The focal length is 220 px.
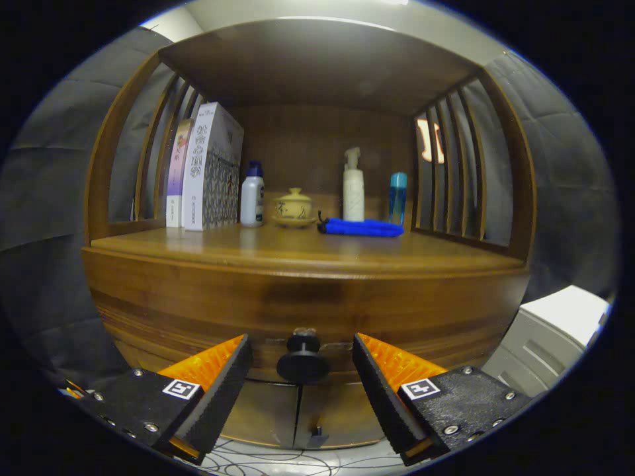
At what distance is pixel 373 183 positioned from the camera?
502mm

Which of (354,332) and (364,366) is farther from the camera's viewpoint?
(354,332)

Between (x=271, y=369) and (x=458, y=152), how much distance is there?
1.545 feet

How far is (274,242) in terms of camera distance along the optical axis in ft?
0.82

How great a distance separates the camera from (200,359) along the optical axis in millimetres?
92

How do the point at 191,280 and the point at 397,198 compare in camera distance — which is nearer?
the point at 191,280

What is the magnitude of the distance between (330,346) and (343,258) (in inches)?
3.67

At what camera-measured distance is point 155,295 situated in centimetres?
16.2

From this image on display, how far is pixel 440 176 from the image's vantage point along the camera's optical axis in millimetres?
389

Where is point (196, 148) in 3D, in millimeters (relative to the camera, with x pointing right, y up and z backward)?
(-184, 162, -270)

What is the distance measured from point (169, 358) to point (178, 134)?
1.361 ft

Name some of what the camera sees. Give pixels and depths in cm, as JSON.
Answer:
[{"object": "tabletop", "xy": [296, 254], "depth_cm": 19.5}, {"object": "wooden drawer", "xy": [302, 311], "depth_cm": 17.0}]

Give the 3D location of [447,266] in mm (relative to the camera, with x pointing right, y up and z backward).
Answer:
(123, -29, -177)

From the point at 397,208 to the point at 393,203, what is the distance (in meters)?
0.01

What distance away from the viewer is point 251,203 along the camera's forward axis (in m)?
0.37

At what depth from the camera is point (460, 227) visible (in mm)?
325

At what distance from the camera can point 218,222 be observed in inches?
14.10

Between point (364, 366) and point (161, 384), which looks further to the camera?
point (364, 366)
